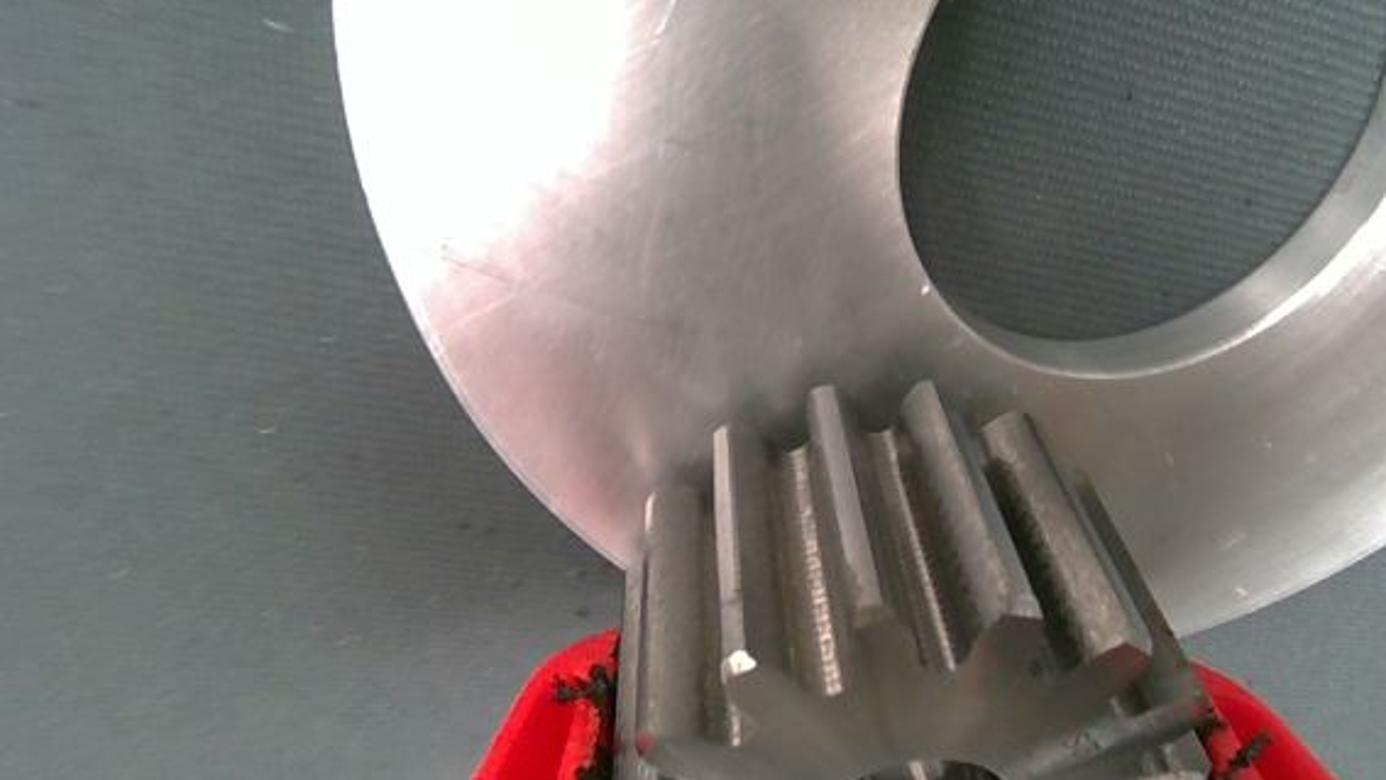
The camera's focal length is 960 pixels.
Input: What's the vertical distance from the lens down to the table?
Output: 83 mm
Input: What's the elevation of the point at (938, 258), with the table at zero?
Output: 0 mm
